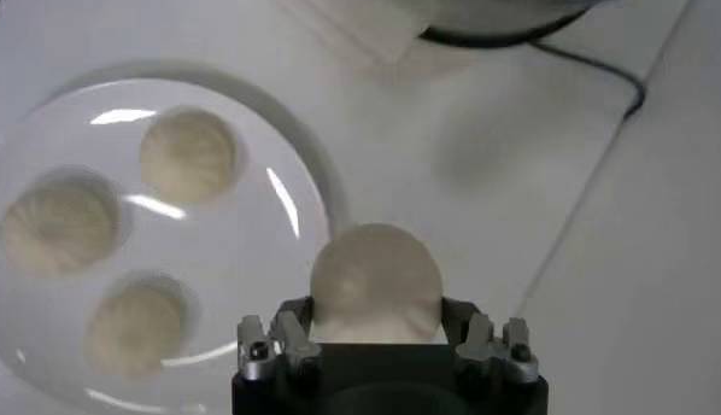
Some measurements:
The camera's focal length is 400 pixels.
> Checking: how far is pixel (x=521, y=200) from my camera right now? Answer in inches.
Roughly 19.5 in.
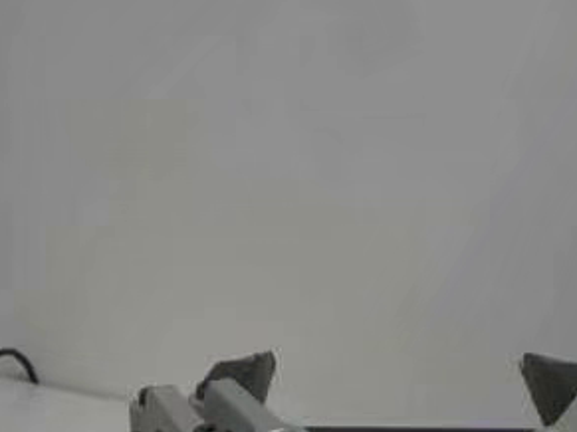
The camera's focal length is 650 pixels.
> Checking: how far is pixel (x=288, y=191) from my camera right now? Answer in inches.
Roughly 22.9 in.
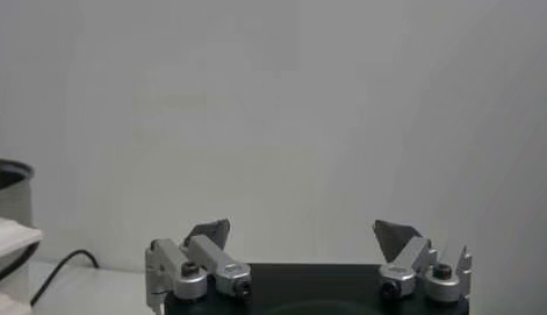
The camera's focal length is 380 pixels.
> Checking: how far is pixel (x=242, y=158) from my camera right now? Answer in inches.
Roughly 23.1 in.
